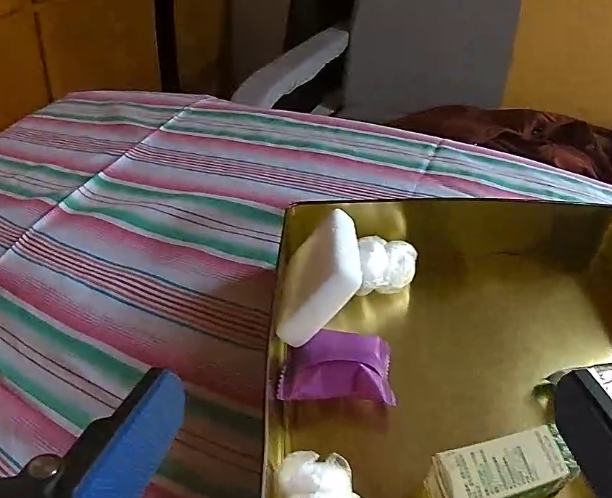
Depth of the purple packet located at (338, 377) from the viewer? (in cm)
Roughly 23.5 cm from the viewpoint.
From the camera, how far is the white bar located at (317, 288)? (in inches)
Maybe 9.5 in.
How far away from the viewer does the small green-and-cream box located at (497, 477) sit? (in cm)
17.0 cm, roughly.
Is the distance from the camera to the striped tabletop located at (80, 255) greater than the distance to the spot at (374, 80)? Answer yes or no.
no
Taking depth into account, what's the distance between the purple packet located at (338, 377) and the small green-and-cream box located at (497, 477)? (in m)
Just about 0.100 m.
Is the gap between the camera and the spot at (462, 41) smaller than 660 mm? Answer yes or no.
no
